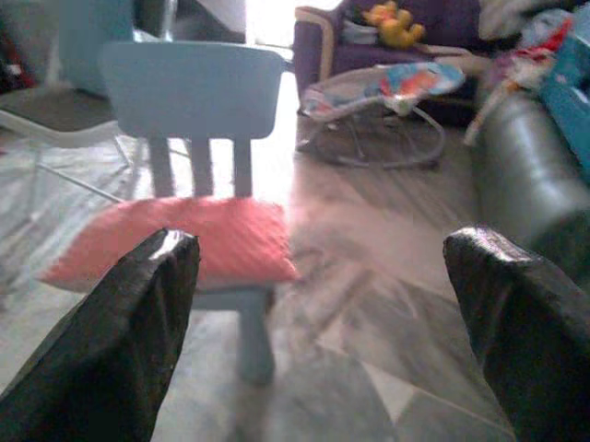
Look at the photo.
[request] How far does the camera sit from the point at (280, 371)? Round it. Write numbers in words.
[reply] Eighty-five centimetres.
[request] In this picture, how far from the camera is the point at (504, 378)? Round it. Write numbers in words.
[reply] Eight centimetres.
[request] Is it the case that the point at (411, 368) is closer to the camera than the point at (547, 83)? Write 1 for yes and 0 for no.
[reply] 1
[request] Checking: how far is the point at (561, 73) from the point at (411, 368)? Round it. Write numbers in words.
[reply] Eighty-four centimetres.
[request] As seen in the photo, which lies farther from the camera: the point at (492, 351) or the point at (34, 254)?
[reply] The point at (34, 254).
